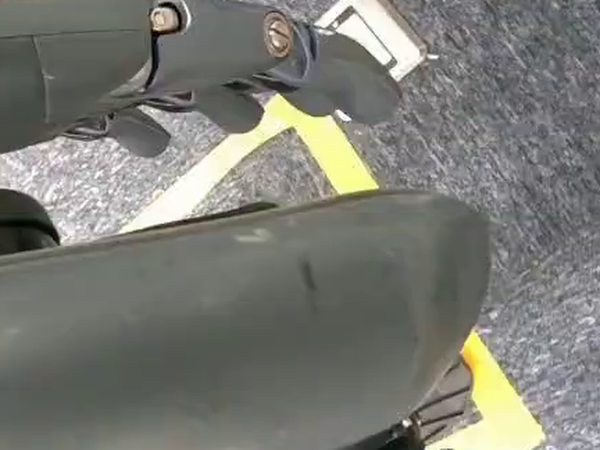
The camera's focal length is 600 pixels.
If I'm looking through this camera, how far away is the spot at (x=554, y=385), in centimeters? 57.5
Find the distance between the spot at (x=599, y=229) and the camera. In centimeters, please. 58.1
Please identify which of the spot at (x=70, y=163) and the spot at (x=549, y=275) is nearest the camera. spot at (x=549, y=275)
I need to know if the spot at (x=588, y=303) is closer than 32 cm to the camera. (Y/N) N
